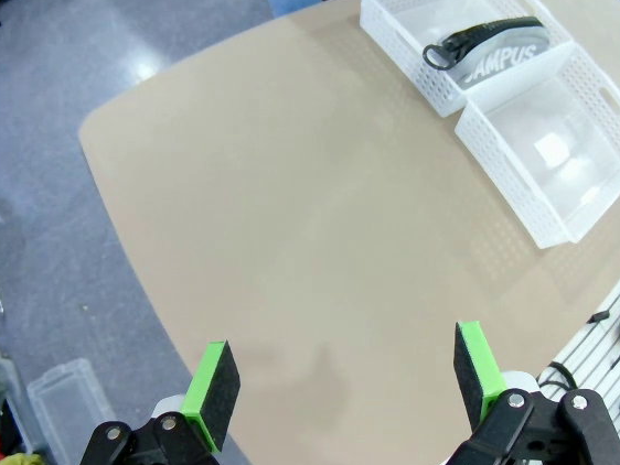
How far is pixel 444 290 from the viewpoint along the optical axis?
435 millimetres

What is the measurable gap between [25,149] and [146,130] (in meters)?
1.422

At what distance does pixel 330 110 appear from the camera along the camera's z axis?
49.2 centimetres

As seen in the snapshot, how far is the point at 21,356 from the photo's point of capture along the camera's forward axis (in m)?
1.173

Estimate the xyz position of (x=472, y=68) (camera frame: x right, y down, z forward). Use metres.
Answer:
(0.214, -0.216, 0.468)

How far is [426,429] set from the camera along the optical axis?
15.29 inches

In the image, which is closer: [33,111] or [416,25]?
[416,25]

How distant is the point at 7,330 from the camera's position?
1.197 meters

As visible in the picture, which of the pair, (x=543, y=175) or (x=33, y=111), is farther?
(x=33, y=111)

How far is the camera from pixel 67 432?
1.097 metres

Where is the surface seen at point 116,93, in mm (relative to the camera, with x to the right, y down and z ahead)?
(-838, -600, 1521)

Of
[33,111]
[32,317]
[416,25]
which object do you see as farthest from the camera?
[33,111]

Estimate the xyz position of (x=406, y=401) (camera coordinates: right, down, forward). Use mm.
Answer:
(103, 182, 397)

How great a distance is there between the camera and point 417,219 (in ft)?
1.500

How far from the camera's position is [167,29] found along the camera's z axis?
1.640m

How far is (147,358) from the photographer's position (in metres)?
1.227

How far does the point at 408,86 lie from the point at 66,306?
1.338 metres

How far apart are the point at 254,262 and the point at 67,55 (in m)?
1.833

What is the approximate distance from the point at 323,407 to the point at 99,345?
113.3cm

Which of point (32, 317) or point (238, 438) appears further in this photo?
point (32, 317)

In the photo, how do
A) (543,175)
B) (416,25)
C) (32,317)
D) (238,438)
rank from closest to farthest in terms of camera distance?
(238,438) → (543,175) → (416,25) → (32,317)

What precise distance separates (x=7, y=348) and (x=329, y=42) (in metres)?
1.530

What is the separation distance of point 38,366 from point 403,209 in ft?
4.630
